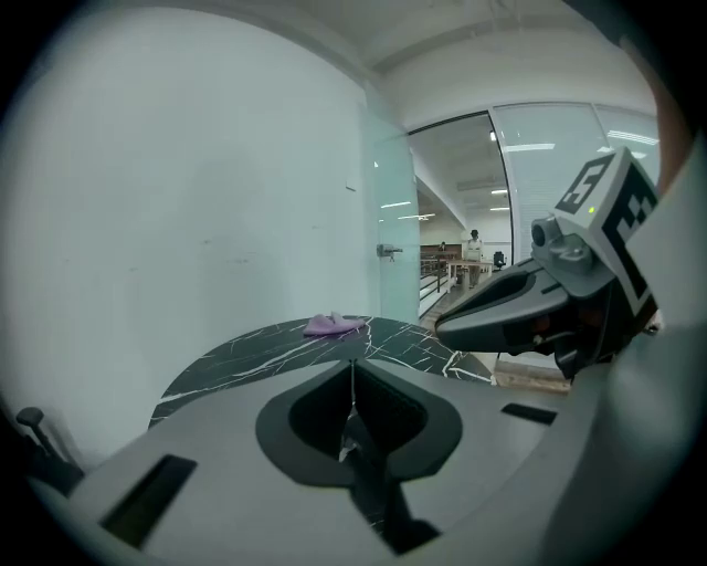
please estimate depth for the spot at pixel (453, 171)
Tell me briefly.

Estimated at 3.15 m.

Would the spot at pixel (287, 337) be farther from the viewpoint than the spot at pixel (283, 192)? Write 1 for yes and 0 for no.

0

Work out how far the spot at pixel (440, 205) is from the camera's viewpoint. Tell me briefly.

It's roughly 3.24 m from the lens.

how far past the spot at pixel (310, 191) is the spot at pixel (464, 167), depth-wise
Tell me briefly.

Something like 2.11 m.

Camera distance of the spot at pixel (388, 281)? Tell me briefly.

Around 1.27 m.

